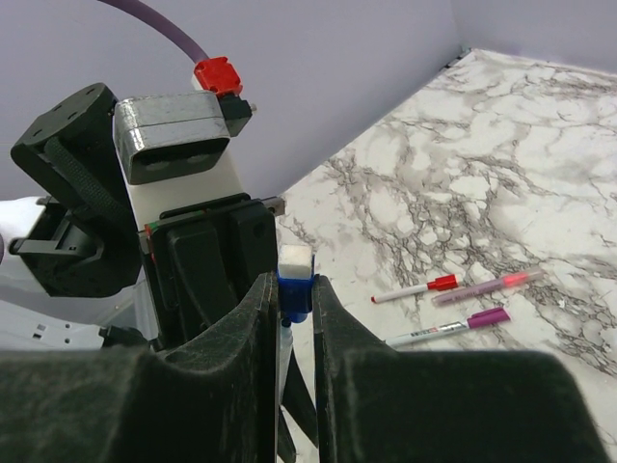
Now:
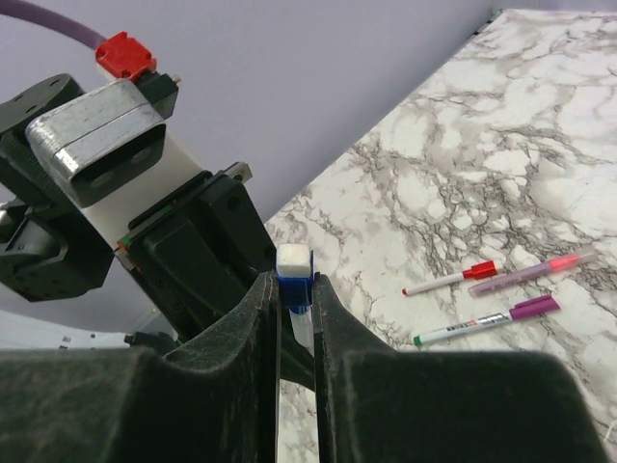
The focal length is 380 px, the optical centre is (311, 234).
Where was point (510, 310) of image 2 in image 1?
[467, 319]
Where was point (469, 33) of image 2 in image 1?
[440, 66]
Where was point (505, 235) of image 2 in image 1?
[466, 252]
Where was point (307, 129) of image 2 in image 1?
[285, 140]
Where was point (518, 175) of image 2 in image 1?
[479, 199]
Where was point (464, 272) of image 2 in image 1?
[428, 283]
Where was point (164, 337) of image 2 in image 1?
[135, 332]
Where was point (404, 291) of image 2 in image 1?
[372, 299]
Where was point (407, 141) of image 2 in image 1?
[380, 159]
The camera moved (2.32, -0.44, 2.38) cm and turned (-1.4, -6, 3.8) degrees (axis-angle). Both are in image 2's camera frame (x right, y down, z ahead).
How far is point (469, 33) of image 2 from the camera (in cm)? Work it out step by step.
Match in image 1: (440, 66)
Lens distortion: small
With the camera's turn undone = (440, 66) rotated by (1.4, 6, -3.8) degrees = (475, 38)
Parallax in x = 475 - 469 = 6 px, too small to triangulate
Estimated depth ≈ 71.7 cm
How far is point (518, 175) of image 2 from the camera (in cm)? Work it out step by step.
Match in image 1: (479, 199)
Lens distortion: small
With the camera's turn undone = (479, 199) rotated by (1.4, 6, -3.8) degrees = (526, 174)
Parallax in x = 526 - 518 = 8 px, too small to triangulate
Estimated depth ≈ 45.3 cm
